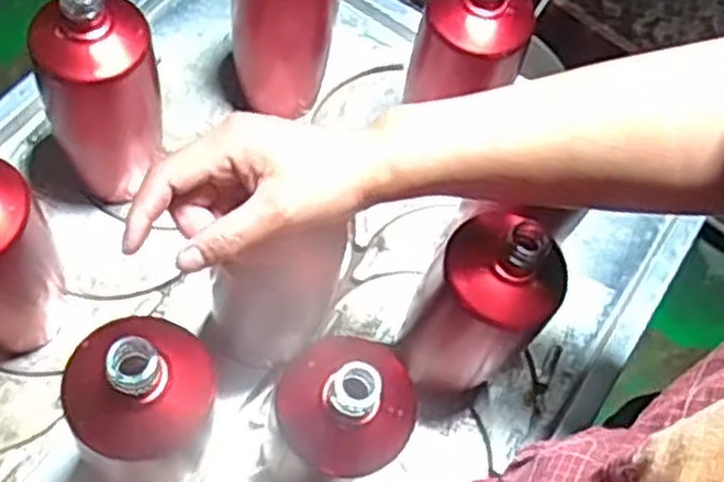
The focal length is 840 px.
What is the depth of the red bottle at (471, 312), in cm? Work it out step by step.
Opposite edges: (542, 226), (413, 381)
Physical size ≈ 13.7 cm
Size in the image = √((542 − 413)² + (381 − 226)²) = 202 px
Depth = focal length × physical size / size in the image = 840 × 13.7 / 202 = 57.0 cm
